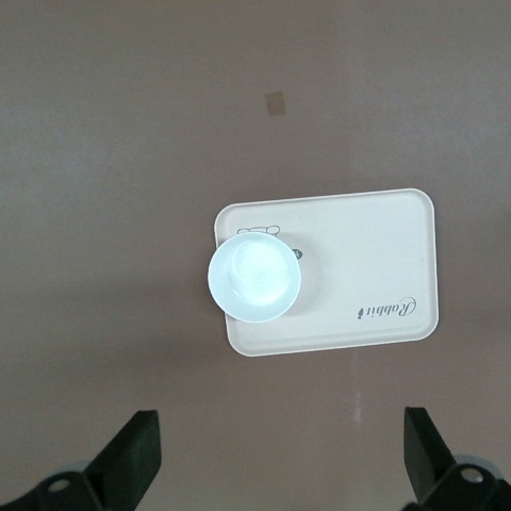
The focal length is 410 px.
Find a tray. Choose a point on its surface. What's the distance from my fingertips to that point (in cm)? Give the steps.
Where the fingertips would meet: at (284, 416), depth ≈ 16.4 cm
Tray: at (382, 266), depth ≈ 59.2 cm
Ahead = object depth - fingertip depth = 59.2 - 16.4 = 42.8 cm
Right of the fingertips ≈ 11.5 cm
Down from the fingertips ≈ -5.3 cm
Total distance = √(ahead² + right² + down²) = √(42.8² + 11.5² + (-5.3)²) = 44.6 cm
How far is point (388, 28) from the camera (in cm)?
54.5
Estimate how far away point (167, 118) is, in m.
0.55
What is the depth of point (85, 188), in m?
0.56
